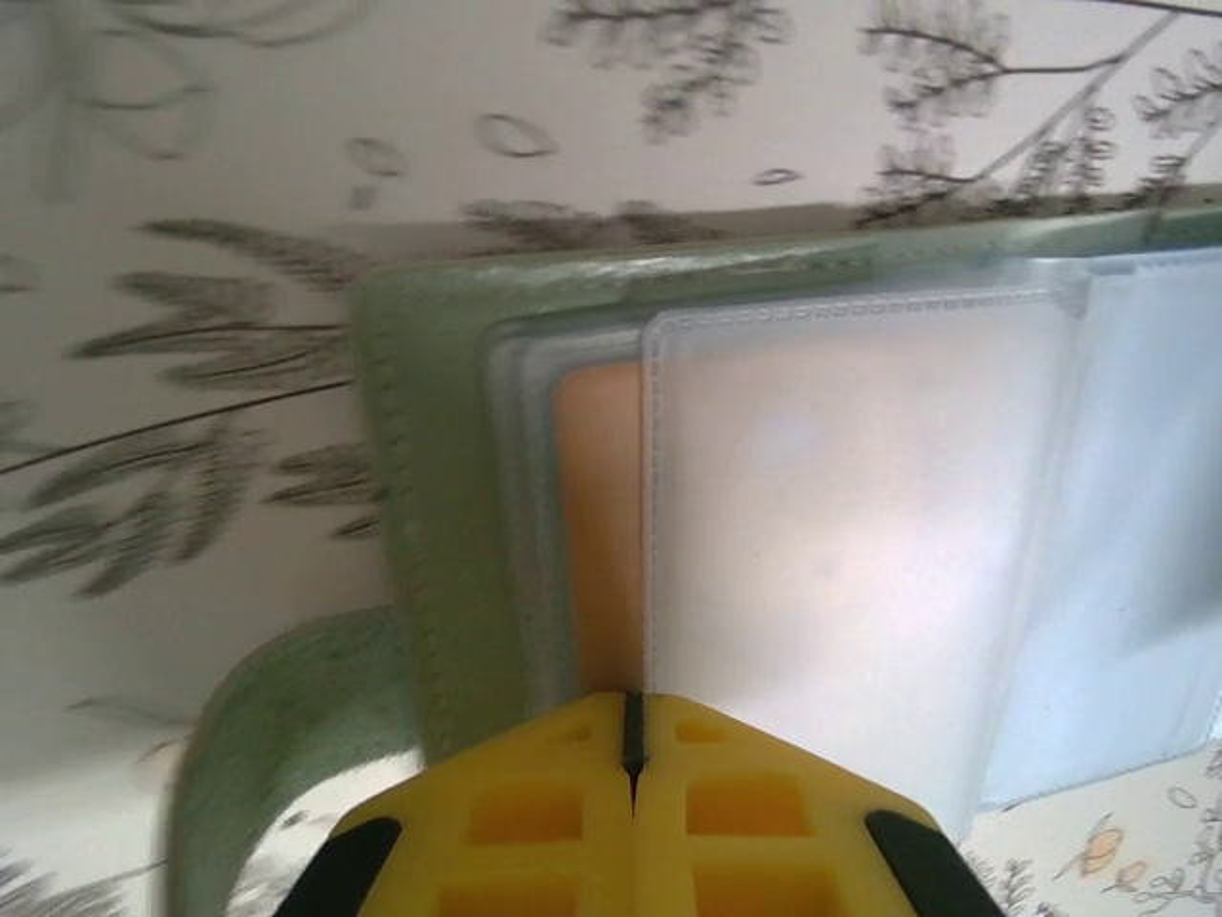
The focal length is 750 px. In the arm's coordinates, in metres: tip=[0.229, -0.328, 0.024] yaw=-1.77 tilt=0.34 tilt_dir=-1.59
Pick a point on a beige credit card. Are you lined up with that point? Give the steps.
Beige credit card: at (596, 518)
Spot straight below the gripper: (606, 682)
Error right in the picture ≈ -0.002 m
Error up in the picture ≈ 0.028 m
Picture right, in the arm's axes = (cos(yaw), sin(yaw)) = (cos(-1.77), sin(-1.77)) = (-0.198, -0.980)
Picture up, in the arm's axes = (-sin(yaw), cos(yaw)) = (0.980, -0.198)
Move = error right · picture right + error up · picture up = -0.002 · (-0.198, -0.980) + 0.028 · (0.980, -0.198) = (0.028, -0.004) m
Target = tip + move = (0.229, -0.328) + (0.028, -0.004) = (0.257, -0.332) m
Distance to move = √(0.028² + (-0.004)²) = 0.028 m
Lined up (within 0.02 m)? 0.028 ≥ 0.02, so no
